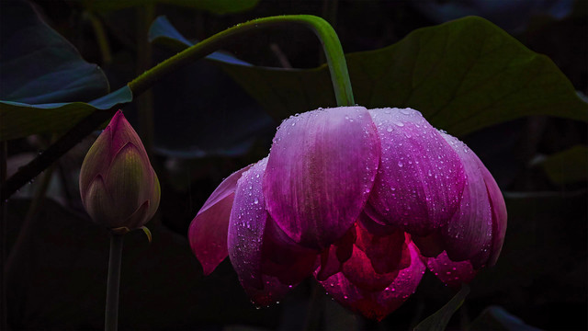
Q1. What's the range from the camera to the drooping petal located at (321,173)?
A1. 59.3 cm

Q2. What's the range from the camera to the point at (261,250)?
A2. 61.0 cm

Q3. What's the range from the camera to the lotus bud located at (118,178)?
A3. 62.3 cm

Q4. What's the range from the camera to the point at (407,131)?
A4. 61.9 cm

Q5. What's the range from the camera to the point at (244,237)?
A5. 61.8 cm

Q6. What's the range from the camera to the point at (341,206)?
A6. 58.4 cm

